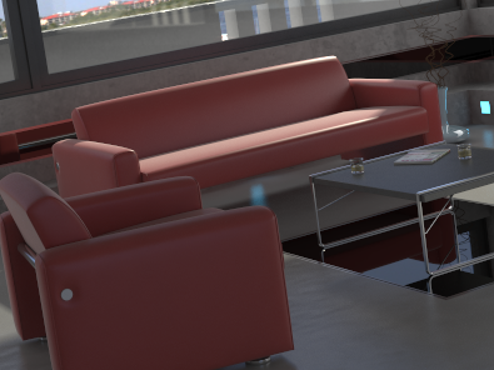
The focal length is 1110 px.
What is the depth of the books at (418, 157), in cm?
649.5
